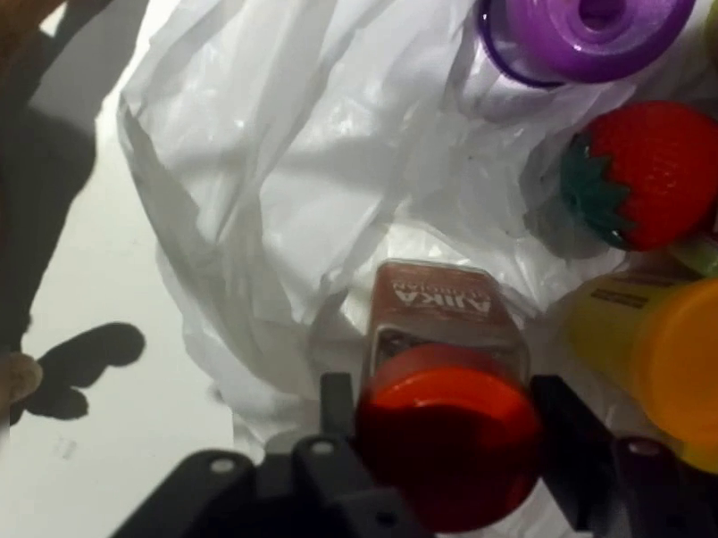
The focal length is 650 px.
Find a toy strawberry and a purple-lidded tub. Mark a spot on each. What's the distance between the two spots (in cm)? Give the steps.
Toy strawberry: pixel (647, 161), depth ≈ 19.1 cm
Purple-lidded tub: pixel (559, 41), depth ≈ 16.6 cm
Difference across the image ≈ 4.2 cm
Depth difference = 19.1 - 16.6 = 2.5 cm
Straight-line distance = √(difference across the image² + depth difference²) = √(4.2² + 2.5²) = 4.9 cm
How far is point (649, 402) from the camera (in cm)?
19.3
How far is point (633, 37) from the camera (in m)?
0.164
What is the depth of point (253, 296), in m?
0.209
